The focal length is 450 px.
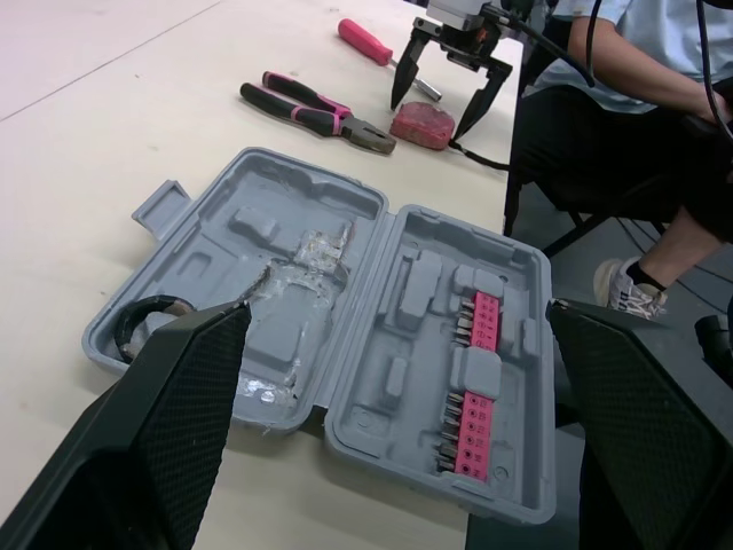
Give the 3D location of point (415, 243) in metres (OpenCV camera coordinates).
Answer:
(0.040, -0.025, 0.336)

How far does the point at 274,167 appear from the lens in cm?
35.5

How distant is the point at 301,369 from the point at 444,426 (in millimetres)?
84

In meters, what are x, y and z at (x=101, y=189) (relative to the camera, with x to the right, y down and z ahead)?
(-0.184, -0.062, 0.321)

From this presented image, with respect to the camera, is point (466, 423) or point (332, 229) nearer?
point (466, 423)

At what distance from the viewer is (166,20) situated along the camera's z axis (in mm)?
514

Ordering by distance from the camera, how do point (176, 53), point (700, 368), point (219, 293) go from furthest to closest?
point (176, 53) → point (219, 293) → point (700, 368)

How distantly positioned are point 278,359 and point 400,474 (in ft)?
0.292

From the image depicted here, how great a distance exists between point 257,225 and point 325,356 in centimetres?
10.6

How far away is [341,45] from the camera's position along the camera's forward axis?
22.44 inches

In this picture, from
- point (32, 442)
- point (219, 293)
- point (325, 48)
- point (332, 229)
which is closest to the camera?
point (32, 442)

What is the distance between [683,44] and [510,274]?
33.68 inches

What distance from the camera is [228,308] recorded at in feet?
0.302

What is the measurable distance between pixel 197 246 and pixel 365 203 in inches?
5.12

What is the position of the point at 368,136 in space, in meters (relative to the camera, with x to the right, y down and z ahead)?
(0.006, -0.130, 0.419)

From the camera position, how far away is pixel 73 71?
410 mm

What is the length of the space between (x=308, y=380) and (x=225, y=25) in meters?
0.476

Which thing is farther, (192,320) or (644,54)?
(644,54)

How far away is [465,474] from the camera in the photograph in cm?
22.1

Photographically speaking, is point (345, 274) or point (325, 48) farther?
point (325, 48)

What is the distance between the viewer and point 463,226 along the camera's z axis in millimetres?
342

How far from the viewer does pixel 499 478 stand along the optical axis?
23.4 centimetres

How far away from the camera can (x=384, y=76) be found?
0.536 m
